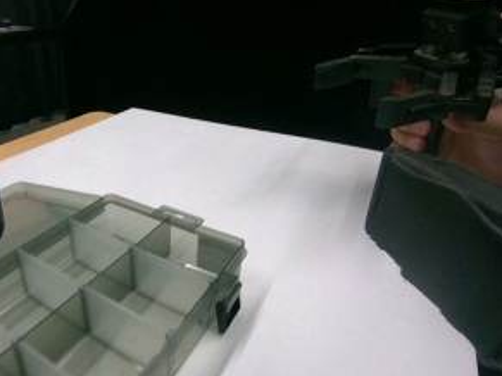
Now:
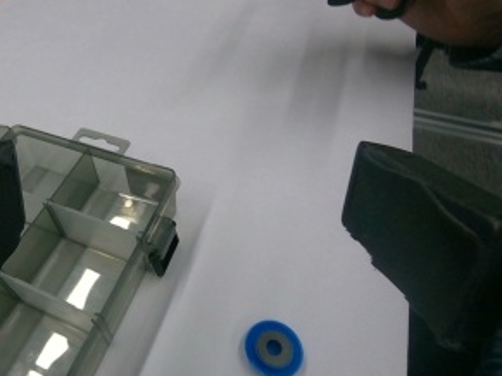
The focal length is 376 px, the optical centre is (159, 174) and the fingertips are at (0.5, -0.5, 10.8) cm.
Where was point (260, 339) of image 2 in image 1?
out of view
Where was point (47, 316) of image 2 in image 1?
[111, 351]
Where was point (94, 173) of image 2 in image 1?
[168, 243]
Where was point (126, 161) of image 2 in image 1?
[201, 230]
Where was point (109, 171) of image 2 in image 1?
[183, 242]
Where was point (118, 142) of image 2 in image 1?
[193, 218]
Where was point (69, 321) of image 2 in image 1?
[133, 357]
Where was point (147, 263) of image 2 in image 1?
[213, 312]
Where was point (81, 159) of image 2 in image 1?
[160, 226]
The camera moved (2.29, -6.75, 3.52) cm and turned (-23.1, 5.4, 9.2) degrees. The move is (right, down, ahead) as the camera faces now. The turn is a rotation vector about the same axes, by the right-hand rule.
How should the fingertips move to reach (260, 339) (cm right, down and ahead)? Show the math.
Match in image 1: out of view, so can't triangulate
Depth by eye ~ 19.8 cm
Right of the camera = (x - centre x) * depth / focal length = (260 - 159) * 19.8 / 376 = 5.3 cm
Down from the camera = (y - centre y) * depth / focal length = (339 - 174) * 19.8 / 376 = 8.7 cm
Offset = (right, down, depth) - fingertips = (5.3, 8.7, 19.8) - (0.5, -0.5, 10.8) = (4.8, 9.2, 9.0) cm
Is that point where the fingertips would close? no
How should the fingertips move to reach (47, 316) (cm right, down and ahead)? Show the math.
Match in image 1: (111, 351)
Lens distortion: small
Without the rotation = (111, 351) rotated by (23.1, -5.4, -9.2) degrees = (96, 197)
Disparity in y = 197 - 316 = -119 px
Pixels from centre = 197 - 174 = 23 px
Depth = (focal length * move down - pixels from centre * move ahead) / disparity = (376 * (-6.75) - 23 * 3.52) / (-119) = (-2538 - 80.96) / (-119) = -2618.96 / (-119) = 22.0 cm
Right of the camera = (x - centre x) * depth / focal length = (47 - 159) * 22.0 / 376 = -6.6 cm
Down from the camera = (y - centre y) * depth / focal length = (316 - 174) * 22.0 / 376 = 8.3 cm
Offset = (right, down, depth) - fingertips = (-6.6, 8.3, 22.0) - (0.5, -0.5, 10.8) = (-7.1, 8.8, 11.2) cm
Is that point where the fingertips would close? no
